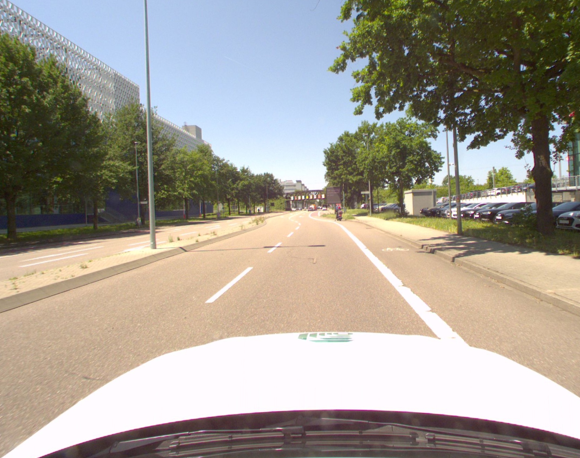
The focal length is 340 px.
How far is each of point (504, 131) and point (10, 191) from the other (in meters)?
35.0

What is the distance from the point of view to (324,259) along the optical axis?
9735mm

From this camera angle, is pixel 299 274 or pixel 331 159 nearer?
pixel 299 274

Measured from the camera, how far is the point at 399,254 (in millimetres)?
10156

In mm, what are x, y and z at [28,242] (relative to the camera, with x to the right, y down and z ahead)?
(-20479, 971, 29092)

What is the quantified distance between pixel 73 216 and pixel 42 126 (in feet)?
109

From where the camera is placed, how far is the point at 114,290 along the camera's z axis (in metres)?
7.01

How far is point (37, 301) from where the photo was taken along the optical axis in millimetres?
6350

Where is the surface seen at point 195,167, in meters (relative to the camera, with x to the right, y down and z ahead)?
(-16.97, -11.25, 63.46)

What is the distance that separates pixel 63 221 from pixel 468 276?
61.3 metres

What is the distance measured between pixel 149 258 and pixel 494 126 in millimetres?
13689

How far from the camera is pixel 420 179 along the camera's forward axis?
90.6ft

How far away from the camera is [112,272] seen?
28.1 feet

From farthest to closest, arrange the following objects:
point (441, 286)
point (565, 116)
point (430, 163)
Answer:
point (430, 163) > point (565, 116) > point (441, 286)

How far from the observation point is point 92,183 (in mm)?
35143

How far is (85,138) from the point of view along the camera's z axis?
3186 cm

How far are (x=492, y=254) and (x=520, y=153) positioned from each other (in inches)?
186

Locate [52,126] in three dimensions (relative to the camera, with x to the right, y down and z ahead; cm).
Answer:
(-1803, -784, 2736)

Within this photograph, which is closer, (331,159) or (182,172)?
(331,159)

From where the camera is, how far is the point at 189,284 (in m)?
7.16

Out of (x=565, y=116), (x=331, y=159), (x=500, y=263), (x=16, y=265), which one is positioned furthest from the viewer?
(x=331, y=159)

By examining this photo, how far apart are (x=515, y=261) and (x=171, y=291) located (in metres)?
7.28
